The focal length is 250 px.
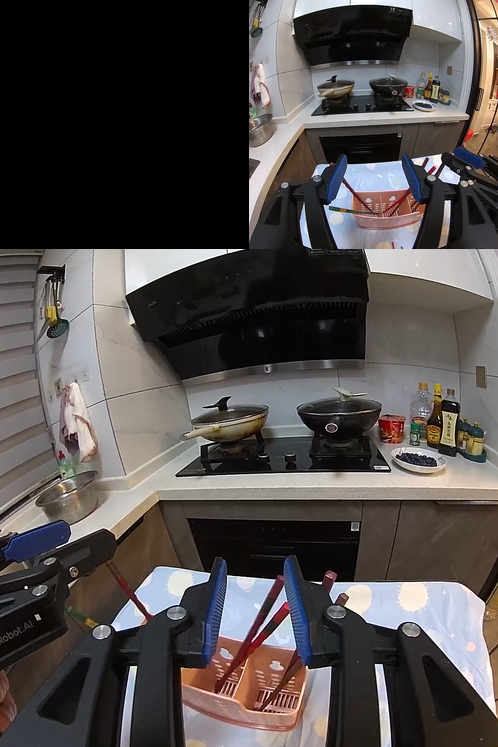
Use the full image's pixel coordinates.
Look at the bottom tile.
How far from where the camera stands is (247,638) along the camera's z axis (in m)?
0.211

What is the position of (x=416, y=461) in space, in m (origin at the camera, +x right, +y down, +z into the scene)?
(0.550, -0.123, 0.688)

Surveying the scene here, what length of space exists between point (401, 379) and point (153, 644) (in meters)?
1.297

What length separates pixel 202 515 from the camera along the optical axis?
2.818 ft

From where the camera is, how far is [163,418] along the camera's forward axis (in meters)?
1.098

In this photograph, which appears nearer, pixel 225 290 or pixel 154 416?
pixel 225 290

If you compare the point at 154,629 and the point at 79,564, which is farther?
the point at 79,564

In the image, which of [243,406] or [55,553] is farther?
[243,406]

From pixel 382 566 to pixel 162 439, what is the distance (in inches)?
41.61

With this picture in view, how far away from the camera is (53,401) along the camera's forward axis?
815mm

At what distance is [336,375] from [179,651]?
1.220m

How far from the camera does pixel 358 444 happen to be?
896 mm

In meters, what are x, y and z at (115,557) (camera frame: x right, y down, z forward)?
(-0.401, 0.174, 0.659)

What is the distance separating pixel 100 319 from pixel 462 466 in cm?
143.9

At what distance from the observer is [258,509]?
782 millimetres

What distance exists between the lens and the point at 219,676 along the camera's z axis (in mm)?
283

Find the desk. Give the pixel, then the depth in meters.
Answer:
(436, 620), 0.303 meters

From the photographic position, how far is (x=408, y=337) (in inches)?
32.31
